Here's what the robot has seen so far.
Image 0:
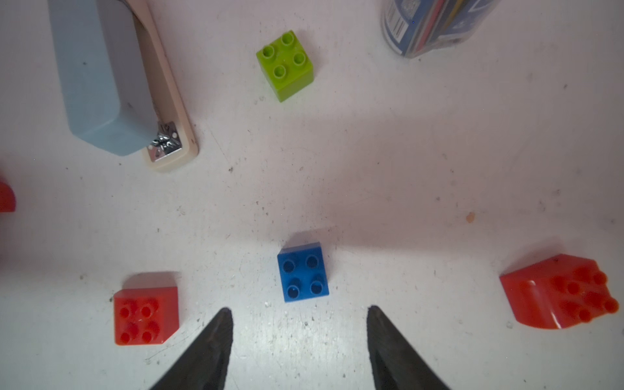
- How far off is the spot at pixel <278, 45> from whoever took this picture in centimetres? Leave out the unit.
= 16.3
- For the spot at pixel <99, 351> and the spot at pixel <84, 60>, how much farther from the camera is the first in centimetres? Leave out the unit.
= 5.6
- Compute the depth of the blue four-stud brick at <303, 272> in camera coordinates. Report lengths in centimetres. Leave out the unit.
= 15.3
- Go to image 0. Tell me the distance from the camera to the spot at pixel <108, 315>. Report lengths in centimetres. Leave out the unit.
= 18.1
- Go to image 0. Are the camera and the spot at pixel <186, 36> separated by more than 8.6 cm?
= Yes
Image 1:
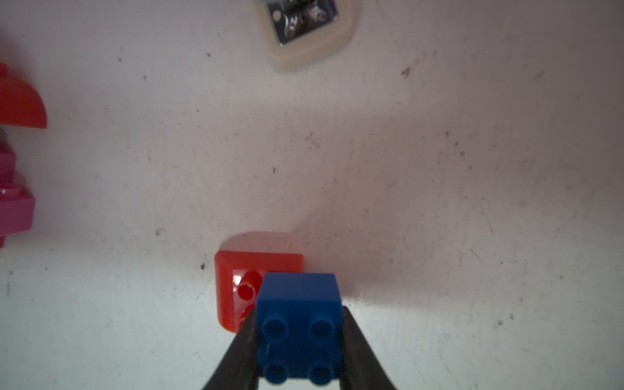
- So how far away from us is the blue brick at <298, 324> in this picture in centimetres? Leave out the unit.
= 7.8
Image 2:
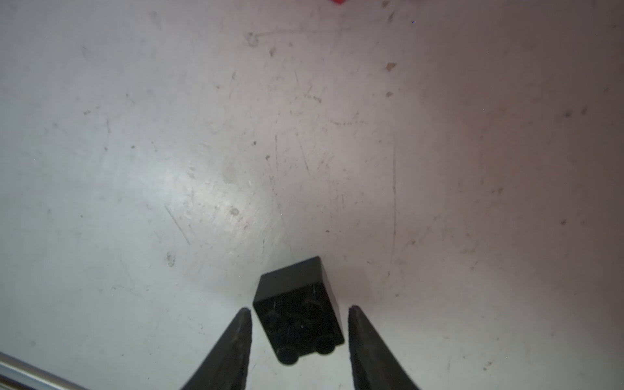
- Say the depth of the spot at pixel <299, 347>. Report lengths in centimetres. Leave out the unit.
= 9.3
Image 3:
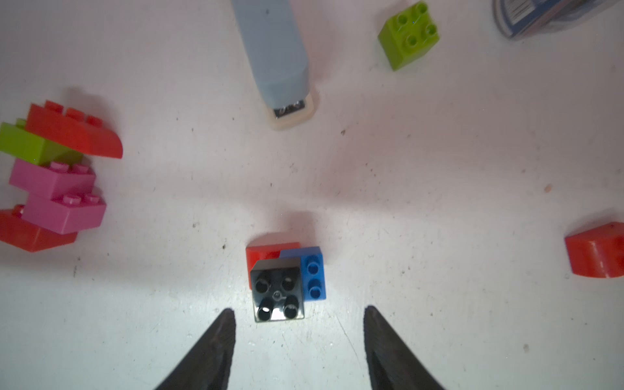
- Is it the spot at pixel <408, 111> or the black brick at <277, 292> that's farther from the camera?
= spot at pixel <408, 111>
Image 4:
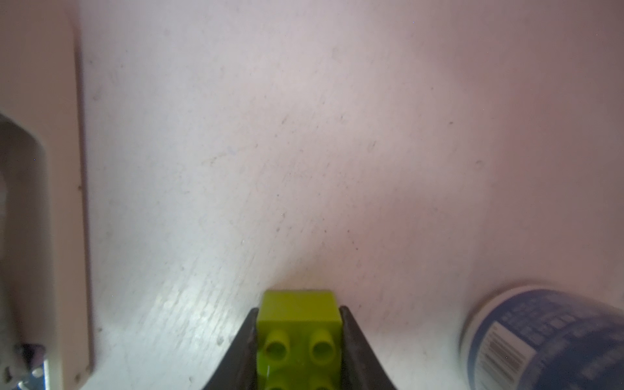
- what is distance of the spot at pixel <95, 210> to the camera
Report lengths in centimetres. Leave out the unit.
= 9.2
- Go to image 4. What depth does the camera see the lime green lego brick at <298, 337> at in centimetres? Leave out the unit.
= 7.8
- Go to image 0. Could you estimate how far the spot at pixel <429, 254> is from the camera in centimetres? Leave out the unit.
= 16.8
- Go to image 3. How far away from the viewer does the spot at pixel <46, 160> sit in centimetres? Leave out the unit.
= 16.5
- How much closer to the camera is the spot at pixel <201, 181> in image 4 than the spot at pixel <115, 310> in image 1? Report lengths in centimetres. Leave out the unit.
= 4.1
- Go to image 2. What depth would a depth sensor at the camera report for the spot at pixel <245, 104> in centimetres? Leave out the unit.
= 9.3
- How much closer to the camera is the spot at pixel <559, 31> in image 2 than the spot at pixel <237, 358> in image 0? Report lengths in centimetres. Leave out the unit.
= 8.8
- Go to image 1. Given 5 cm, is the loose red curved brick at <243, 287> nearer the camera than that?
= No
